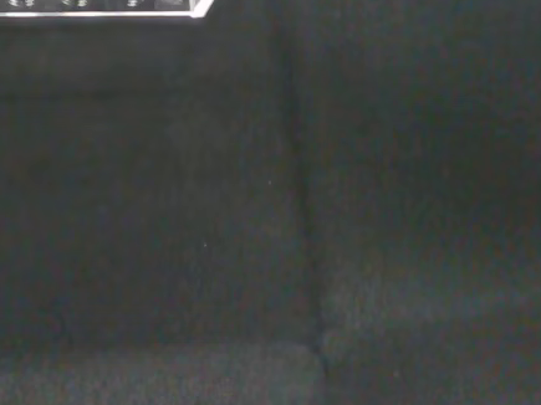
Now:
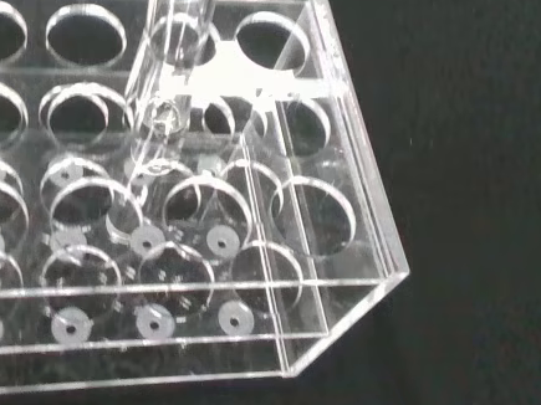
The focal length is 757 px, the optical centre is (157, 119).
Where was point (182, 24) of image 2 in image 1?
out of view
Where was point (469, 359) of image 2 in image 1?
[350, 7]
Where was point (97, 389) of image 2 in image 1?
[41, 21]
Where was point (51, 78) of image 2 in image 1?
out of view
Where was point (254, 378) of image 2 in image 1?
[168, 17]
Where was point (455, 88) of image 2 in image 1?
out of view
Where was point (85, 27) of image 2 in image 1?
out of view
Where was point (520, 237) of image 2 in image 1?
out of view
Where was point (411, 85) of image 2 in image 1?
out of view
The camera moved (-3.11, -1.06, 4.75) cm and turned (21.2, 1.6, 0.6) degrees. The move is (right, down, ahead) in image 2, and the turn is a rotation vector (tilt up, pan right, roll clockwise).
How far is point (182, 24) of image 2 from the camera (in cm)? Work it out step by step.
In image 1: out of view, so can't triangulate
Estimated depth ≈ 18.0 cm
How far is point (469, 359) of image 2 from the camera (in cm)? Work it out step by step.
In image 1: (350, 7)
Lens distortion: small
Corrected for the turn = (350, 7) rotated by (-21.2, -1.6, -0.6) degrees = (330, 289)
Disparity in x = 330 − 469 = -139 px
Pixels from centre = 330 − 157 = 173 px
Depth = (focal length × move right − pixels from centre × move ahead) / disparity = (757 × (-3.11) − 173 × 4.75) / (-139) = (-2354.27 − 821.75) / (-139) = -3176.02 / (-139) = 22.8 cm
